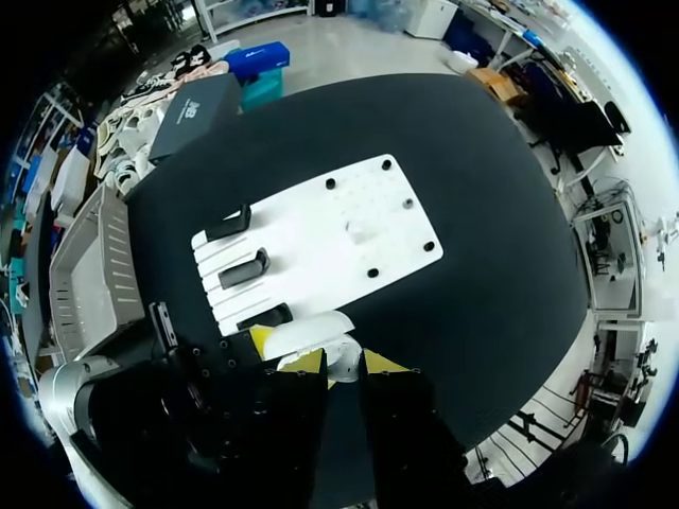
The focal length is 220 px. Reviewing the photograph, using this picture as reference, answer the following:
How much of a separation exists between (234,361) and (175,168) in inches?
13.60

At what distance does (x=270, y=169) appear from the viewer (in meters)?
0.274

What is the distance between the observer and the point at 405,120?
29.9 cm

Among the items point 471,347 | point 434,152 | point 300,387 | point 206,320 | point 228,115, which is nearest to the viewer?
point 300,387

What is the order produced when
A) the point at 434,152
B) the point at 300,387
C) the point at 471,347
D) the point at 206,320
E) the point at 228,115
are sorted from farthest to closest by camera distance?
the point at 228,115 > the point at 434,152 > the point at 471,347 > the point at 206,320 > the point at 300,387

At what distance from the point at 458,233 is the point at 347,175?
0.566ft

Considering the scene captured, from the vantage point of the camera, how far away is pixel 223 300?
0.245 meters

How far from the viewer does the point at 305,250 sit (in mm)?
258

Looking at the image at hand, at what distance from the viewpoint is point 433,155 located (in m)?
0.294

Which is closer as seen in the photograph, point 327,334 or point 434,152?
point 327,334

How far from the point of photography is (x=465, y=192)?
29.1cm

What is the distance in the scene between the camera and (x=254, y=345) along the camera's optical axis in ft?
0.363

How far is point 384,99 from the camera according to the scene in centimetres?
30.2

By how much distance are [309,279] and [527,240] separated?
1.217 ft

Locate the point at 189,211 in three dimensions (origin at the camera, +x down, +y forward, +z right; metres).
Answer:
(-0.080, 0.261, -0.224)

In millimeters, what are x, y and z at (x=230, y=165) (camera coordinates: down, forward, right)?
(-146, 272, -165)

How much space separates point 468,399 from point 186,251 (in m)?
0.469

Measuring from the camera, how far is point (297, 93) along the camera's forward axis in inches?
11.54

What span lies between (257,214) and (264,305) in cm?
11.2

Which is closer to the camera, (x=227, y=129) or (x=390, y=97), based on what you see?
(x=227, y=129)

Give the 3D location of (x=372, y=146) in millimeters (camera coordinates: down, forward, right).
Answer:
(-172, 288, 41)

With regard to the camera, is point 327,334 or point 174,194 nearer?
point 327,334

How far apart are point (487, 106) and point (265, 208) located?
51.1 centimetres
